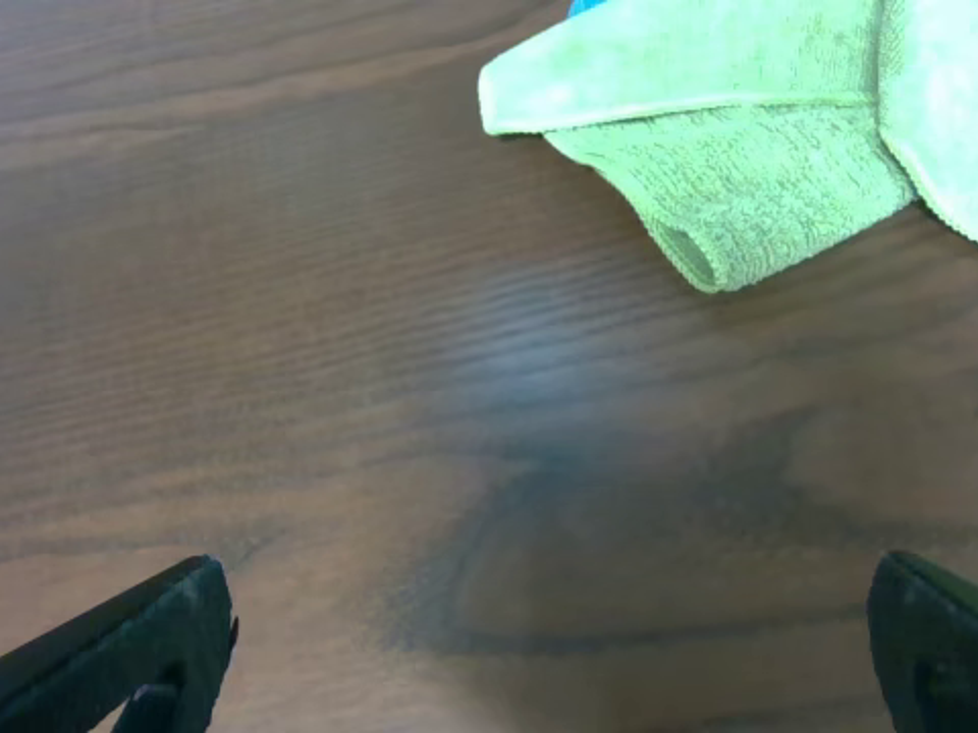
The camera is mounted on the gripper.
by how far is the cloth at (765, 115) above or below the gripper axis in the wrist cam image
up: 0.055 meters

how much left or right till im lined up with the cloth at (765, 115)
right: 0.075 meters

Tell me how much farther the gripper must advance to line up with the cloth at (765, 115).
0.165 meters

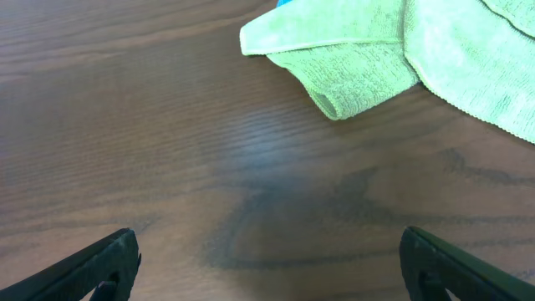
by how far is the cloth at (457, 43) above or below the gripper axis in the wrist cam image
up: 0.059 meters

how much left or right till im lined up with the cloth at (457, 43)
right: 0.151 meters

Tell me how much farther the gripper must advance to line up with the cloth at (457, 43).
0.157 meters

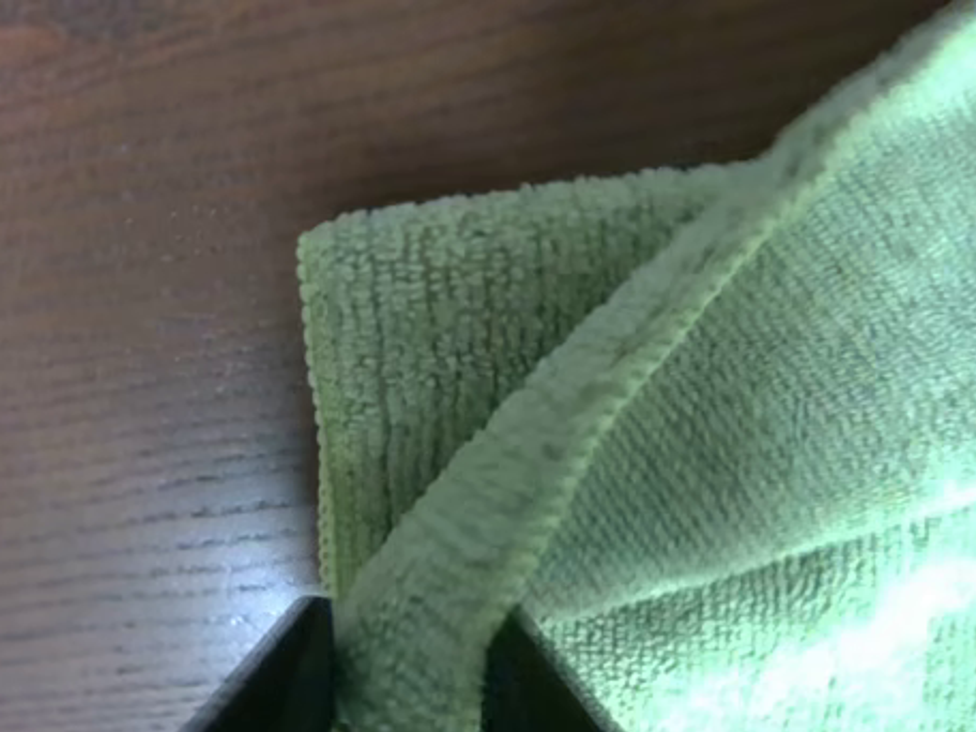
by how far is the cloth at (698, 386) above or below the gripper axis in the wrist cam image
up: 0.029 meters

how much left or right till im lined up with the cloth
right: 0.043 meters

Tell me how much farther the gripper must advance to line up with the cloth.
0.018 meters

